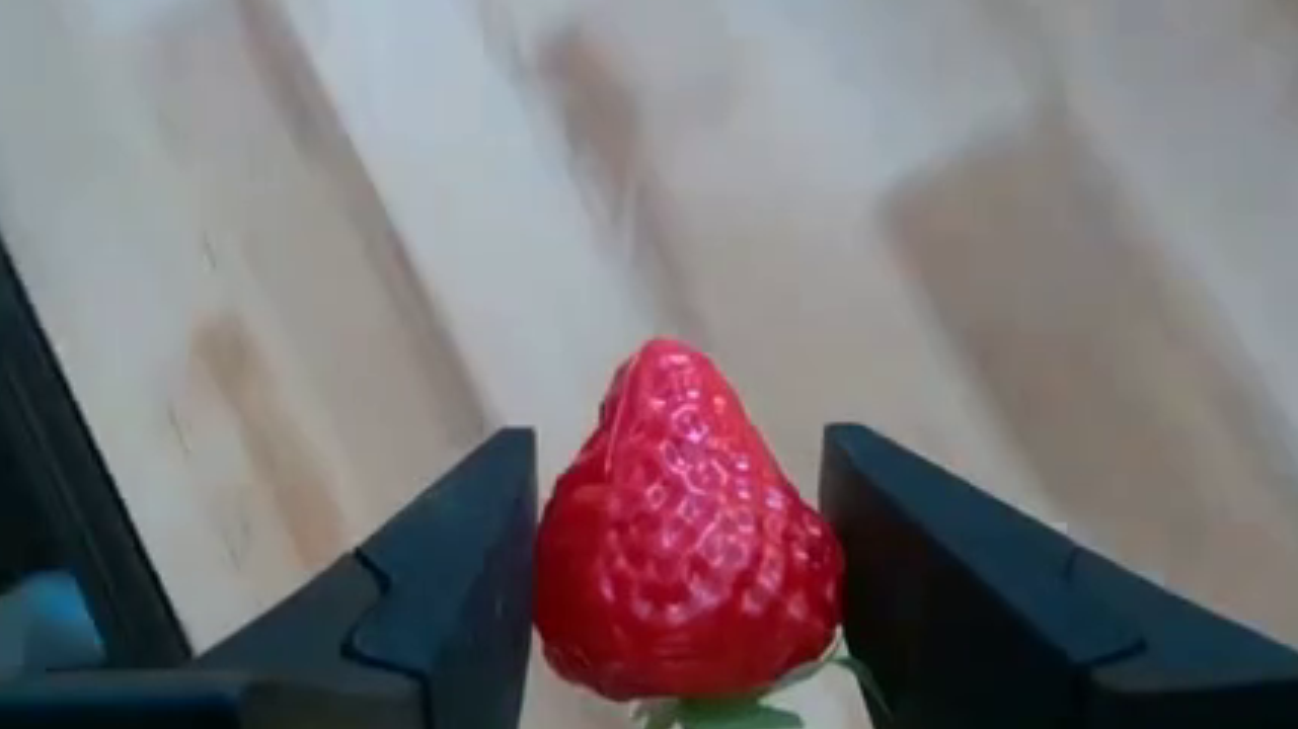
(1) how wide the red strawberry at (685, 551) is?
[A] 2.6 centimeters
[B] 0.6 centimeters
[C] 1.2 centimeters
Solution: A
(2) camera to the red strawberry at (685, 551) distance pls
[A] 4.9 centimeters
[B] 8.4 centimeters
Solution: B
